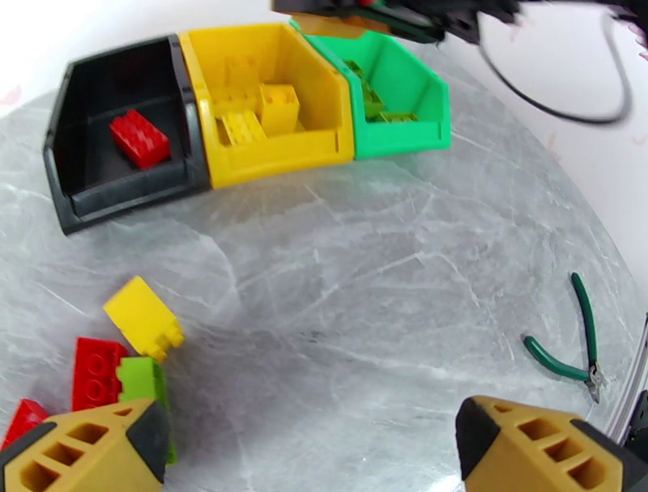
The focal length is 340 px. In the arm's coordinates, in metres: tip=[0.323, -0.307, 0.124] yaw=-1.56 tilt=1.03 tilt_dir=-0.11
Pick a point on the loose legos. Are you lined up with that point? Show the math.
Loose legos: at (145, 317)
Where the gripper would land if lowered straight down: (281, 429)
Error right in the picture ~ -0.085 m
Error up in the picture ~ 0.056 m
Picture right, in the arm's axes = (cos(yaw), sin(yaw)) = (cos(-1.56), sin(-1.56)) = (0.011, -1.000)
Picture up, in the arm's axes = (-sin(yaw), cos(yaw)) = (1.000, 0.011)
Move = error right * picture right + error up * picture up = -0.085 * (0.011, -1.000) + 0.056 * (1.000, 0.011) = (0.055, 0.086) m
Target = tip + move = (0.323, -0.307) + (0.055, 0.086) = (0.378, -0.221) m
Length of the move = sqrt(0.055**2 + 0.086**2) = 0.102 m
Lined up (within 0.02 m)? 0.102 >= 0.02, so no
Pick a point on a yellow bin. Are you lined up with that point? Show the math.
Yellow bin: at (274, 154)
Where the gripper would land if lowered straight down: (281, 429)
Error right in the picture ~ -0.017 m
Error up in the picture ~ 0.187 m
Picture right, in the arm's axes = (cos(yaw), sin(yaw)) = (cos(-1.56), sin(-1.56)) = (0.011, -1.000)
Picture up, in the arm's axes = (-sin(yaw), cos(yaw)) = (1.000, 0.011)
Move = error right * picture right + error up * picture up = -0.017 * (0.011, -1.000) + 0.187 * (1.000, 0.011) = (0.187, 0.019) m
Target = tip + move = (0.323, -0.307) + (0.187, 0.019) = (0.510, -0.288) m
Length of the move = sqrt(0.187**2 + 0.019**2) = 0.188 m
Lined up (within 0.02 m)? 0.188 >= 0.02, so no
